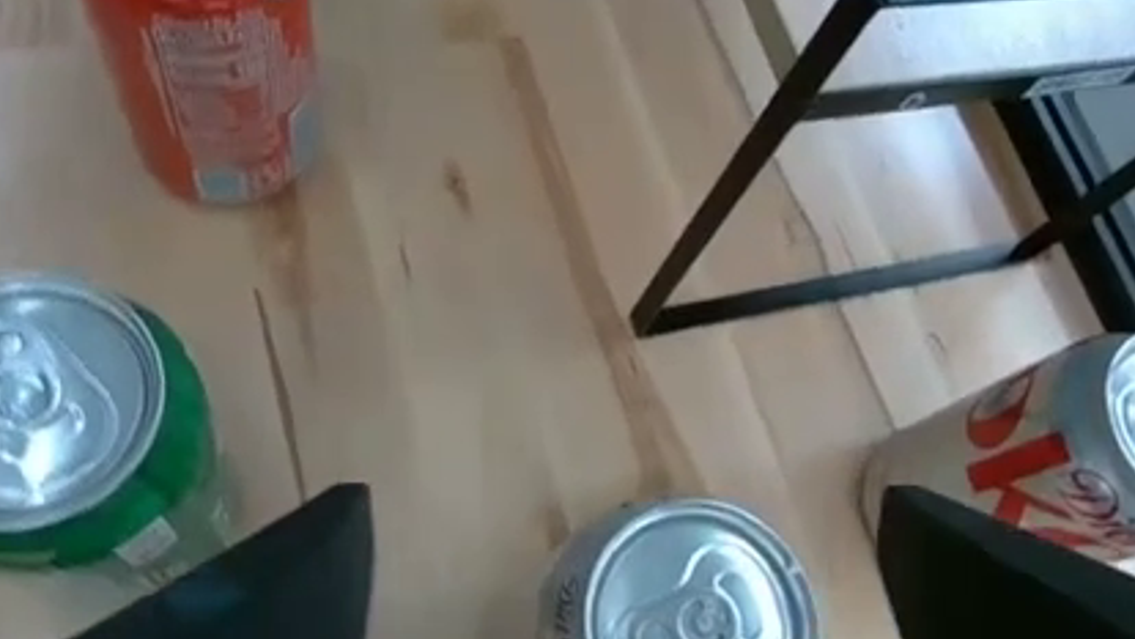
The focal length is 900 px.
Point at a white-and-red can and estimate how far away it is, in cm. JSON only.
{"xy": [1133, 453], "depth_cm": 23.6}
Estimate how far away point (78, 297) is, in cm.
18.6
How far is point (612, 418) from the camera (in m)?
0.336
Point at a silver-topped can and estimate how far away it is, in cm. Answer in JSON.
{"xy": [667, 634], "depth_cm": 18.9}
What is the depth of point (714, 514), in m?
0.202
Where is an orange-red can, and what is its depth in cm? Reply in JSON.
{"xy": [201, 31], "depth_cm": 23.9}
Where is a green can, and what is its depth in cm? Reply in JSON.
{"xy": [37, 429], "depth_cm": 17.3}
